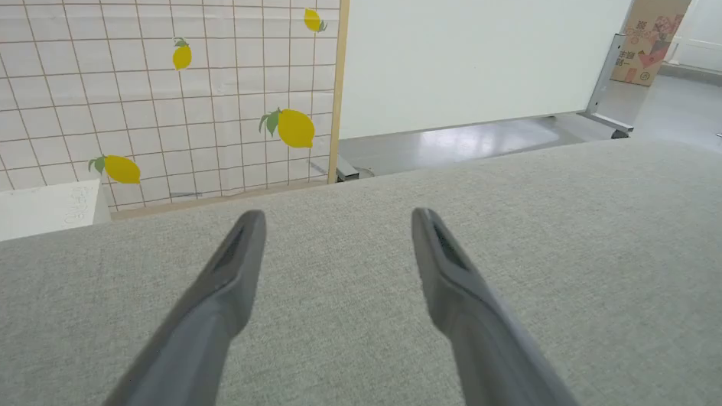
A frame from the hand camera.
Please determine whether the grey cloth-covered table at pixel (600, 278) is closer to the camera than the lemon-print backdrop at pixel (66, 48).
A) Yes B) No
A
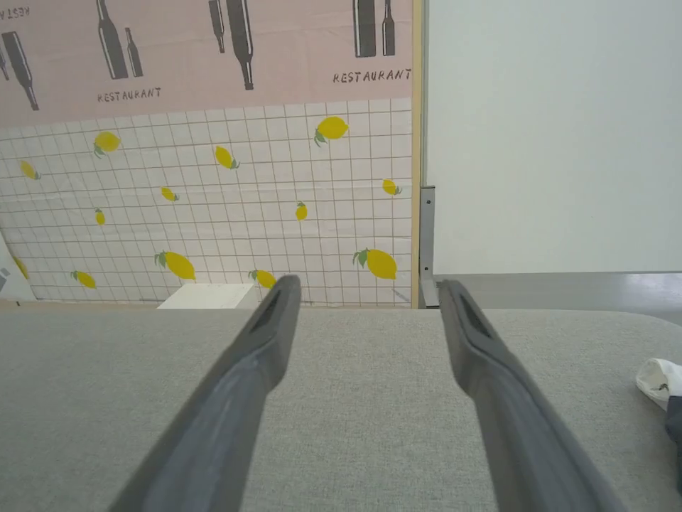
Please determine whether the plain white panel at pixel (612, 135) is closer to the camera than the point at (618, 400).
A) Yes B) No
B
